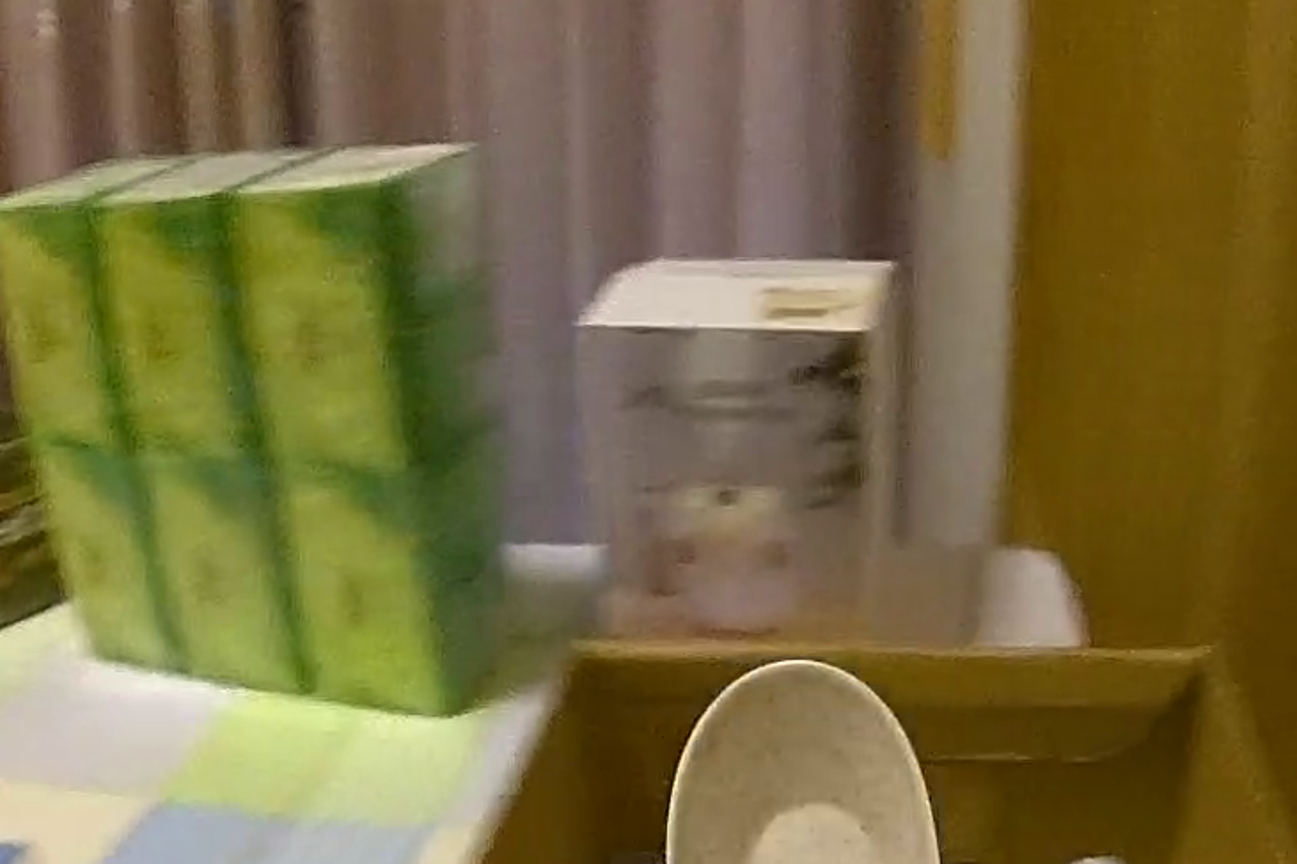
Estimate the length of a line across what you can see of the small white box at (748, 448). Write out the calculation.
Real size: about 14.4 cm
Edge pixels: (589, 448), (896, 448)
Apparent size = 896 - 589 = 307 px
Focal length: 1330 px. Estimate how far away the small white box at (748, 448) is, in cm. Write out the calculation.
Distance = focal length * real size / apparent size = 1330 * 14.4 / 307 = 62.4 cm
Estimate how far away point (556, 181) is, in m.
1.50
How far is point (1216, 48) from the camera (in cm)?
65.4
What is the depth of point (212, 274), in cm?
54.3
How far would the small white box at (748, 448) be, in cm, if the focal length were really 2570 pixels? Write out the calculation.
Distance = focal length * real size / apparent size = 2570 * 14.4 / 307 = 120.5 cm
